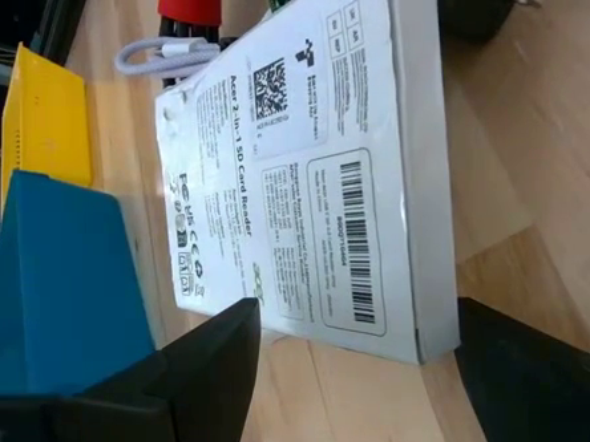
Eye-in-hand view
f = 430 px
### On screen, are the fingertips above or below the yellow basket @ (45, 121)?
below

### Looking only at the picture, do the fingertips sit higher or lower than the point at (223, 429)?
higher

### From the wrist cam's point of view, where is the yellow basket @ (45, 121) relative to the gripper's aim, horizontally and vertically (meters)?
left 0.256, up 0.028

